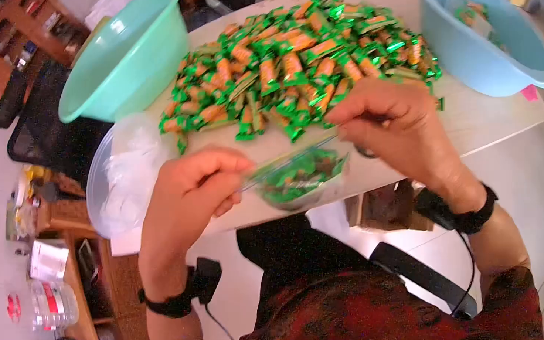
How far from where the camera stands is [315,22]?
0.329 metres

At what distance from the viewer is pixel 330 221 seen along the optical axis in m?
1.019

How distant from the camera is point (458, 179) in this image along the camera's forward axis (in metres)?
0.143

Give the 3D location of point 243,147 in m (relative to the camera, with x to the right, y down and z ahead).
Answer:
(-0.049, -0.039, 0.392)

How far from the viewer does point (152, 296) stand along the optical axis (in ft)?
0.598

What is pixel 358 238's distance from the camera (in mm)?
979

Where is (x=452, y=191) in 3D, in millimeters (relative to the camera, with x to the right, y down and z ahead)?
(152, 16, 146)

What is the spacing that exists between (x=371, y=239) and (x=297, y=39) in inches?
36.80

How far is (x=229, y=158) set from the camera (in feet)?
0.647

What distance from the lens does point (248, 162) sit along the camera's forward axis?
208mm

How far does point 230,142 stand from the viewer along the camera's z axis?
0.402 metres

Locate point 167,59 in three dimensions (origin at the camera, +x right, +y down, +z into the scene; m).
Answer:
(-0.267, -0.281, 0.481)

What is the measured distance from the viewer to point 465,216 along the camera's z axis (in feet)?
0.563
